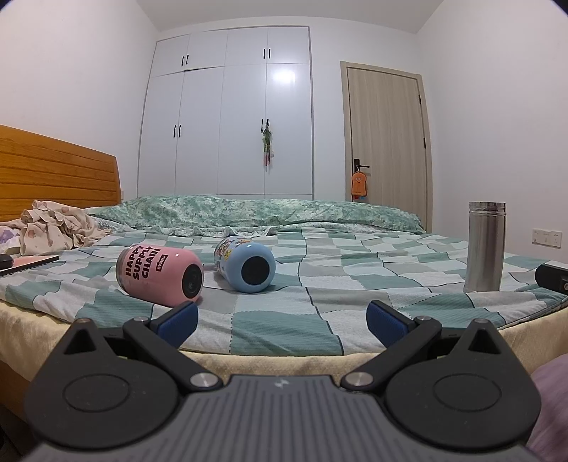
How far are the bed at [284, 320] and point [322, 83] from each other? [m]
2.584 m
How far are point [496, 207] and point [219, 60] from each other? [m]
2.811 m
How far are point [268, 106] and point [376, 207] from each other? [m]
1.574 m
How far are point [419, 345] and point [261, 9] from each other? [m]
3.227 m
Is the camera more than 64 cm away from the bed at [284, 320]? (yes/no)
no
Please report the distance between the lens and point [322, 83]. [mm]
2279 mm
